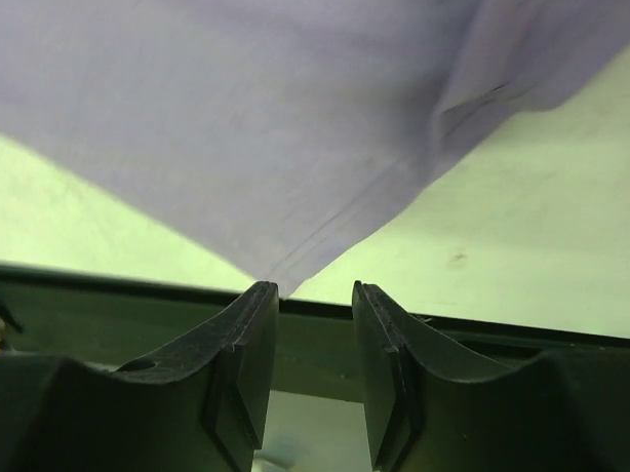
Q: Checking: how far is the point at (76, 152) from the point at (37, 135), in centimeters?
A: The distance is about 2.2 centimeters.
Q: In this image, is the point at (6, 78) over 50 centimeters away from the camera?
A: No.
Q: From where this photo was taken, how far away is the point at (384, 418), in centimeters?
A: It's roughly 9.0 centimeters from the lens.
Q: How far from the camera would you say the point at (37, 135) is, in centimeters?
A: Approximately 21.8 centimeters.
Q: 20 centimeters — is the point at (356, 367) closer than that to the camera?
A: No.
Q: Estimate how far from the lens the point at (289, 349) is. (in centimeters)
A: It's roughly 33.3 centimeters from the lens.
